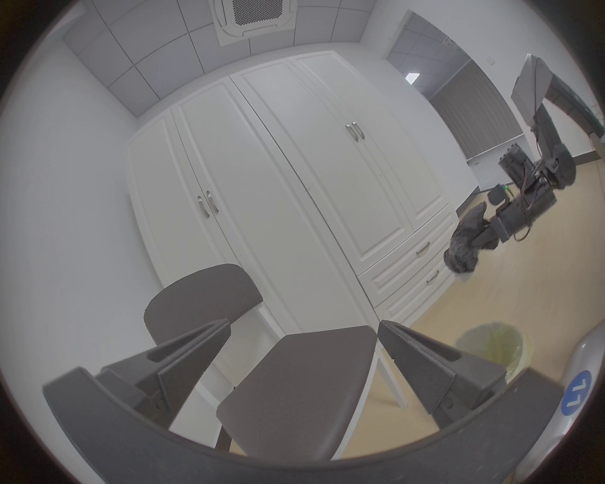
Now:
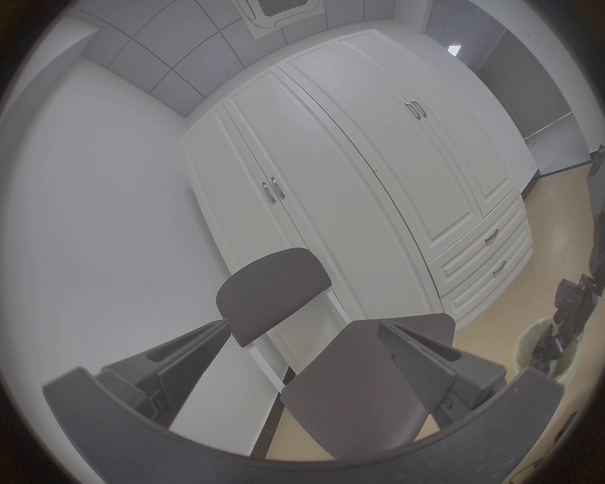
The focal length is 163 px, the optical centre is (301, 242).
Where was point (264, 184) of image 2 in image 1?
[199, 198]
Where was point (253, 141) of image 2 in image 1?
[193, 152]
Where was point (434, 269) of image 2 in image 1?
[365, 282]
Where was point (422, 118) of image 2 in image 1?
[359, 140]
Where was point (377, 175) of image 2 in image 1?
[310, 193]
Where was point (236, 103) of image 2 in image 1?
[183, 111]
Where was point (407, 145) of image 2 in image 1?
[342, 165]
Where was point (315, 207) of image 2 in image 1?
[248, 223]
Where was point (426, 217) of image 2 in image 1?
[356, 233]
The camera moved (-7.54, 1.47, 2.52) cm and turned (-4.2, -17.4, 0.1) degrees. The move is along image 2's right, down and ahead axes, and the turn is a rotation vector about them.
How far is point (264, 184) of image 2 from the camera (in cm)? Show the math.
Same point in image 1: (199, 198)
Lens distortion: too large to triangulate
Depth ~ 69.9 cm
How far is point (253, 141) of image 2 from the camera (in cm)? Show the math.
Same point in image 1: (193, 152)
Lens distortion: too large to triangulate
Depth ~ 70.7 cm
